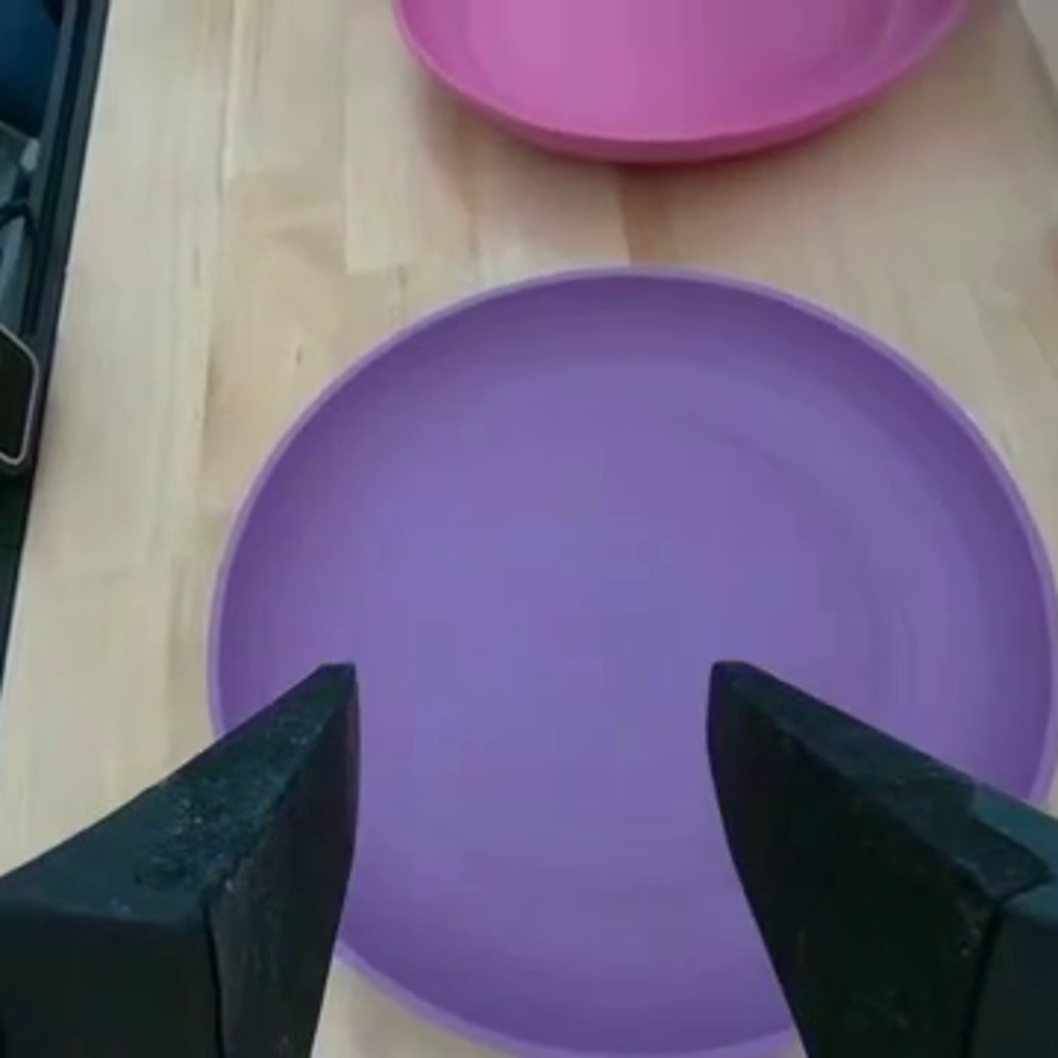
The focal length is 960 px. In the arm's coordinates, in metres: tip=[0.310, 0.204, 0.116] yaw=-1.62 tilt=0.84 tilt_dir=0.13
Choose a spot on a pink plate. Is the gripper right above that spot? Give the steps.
Pink plate: at (615, 77)
Where the gripper would land: (603, 855)
Offset right in the image ≈ 0.022 m
Offset up in the image ≈ 0.254 m
Image right, in the arm's axes = (cos(yaw), sin(yaw)) = (cos(-1.62), sin(-1.62)) = (-0.049, -0.999)
Image up, in the arm's axes = (-sin(yaw), cos(yaw)) = (0.999, -0.049)
Move = offset right × image right + offset up × image up = 0.022 × (-0.049, -0.999) + 0.254 × (0.999, -0.049) = (0.253, -0.034) m
New position = tip + move = (0.310, 0.204) + (0.253, -0.034) = (0.563, 0.170) m
Distance to move = √(0.253² + (-0.034)²) = 0.255 m
Lined up (within 0.02 m)? 0.255 ≥ 0.02, so no
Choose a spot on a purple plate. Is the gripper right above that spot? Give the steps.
Purple plate: at (633, 480)
Where the gripper would land: (603, 855)
Offset right in the image ≈ 0.014 m
Offset up in the image ≈ 0.097 m
Image right, in the arm's axes = (cos(yaw), sin(yaw)) = (cos(-1.62), sin(-1.62)) = (-0.049, -0.999)
Image up, in the arm's axes = (-sin(yaw), cos(yaw)) = (0.999, -0.049)
Move = offset right × image right + offset up × image up = 0.014 × (-0.049, -0.999) + 0.097 × (0.999, -0.049) = (0.096, -0.019) m
New position = tip + move = (0.310, 0.204) + (0.096, -0.019) = (0.406, 0.185) m
Distance to move = √(0.096² + (-0.019)²) = 0.098 m
Lined up (within 0.02 m)? 0.098 ≥ 0.02, so no
